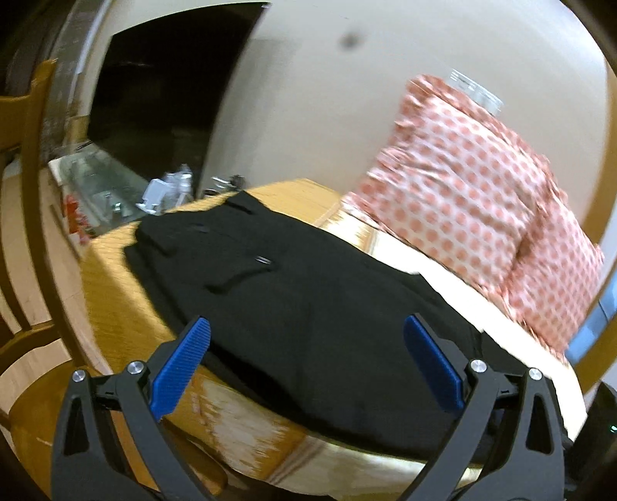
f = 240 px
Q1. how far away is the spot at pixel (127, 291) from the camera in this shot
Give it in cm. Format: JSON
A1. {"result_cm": 15.0}

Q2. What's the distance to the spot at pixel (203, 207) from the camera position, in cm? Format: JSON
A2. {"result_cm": 29.7}

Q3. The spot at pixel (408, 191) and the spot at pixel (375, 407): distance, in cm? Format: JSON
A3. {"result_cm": 47.0}

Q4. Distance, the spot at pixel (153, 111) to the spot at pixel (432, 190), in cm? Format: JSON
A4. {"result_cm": 92.9}

